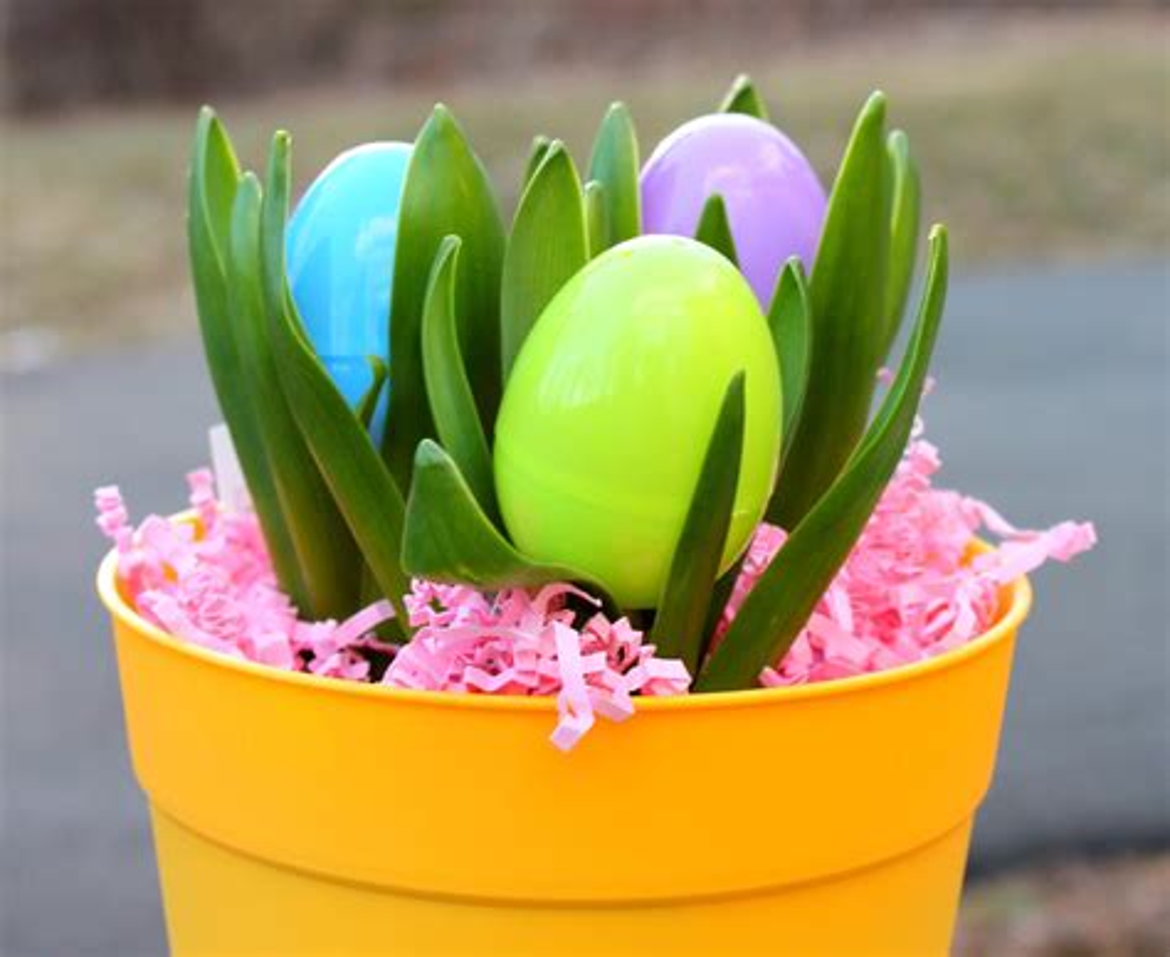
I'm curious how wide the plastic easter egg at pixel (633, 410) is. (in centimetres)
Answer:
About 4.3 cm.
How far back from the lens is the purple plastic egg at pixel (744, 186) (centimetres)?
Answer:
About 48.8 cm.
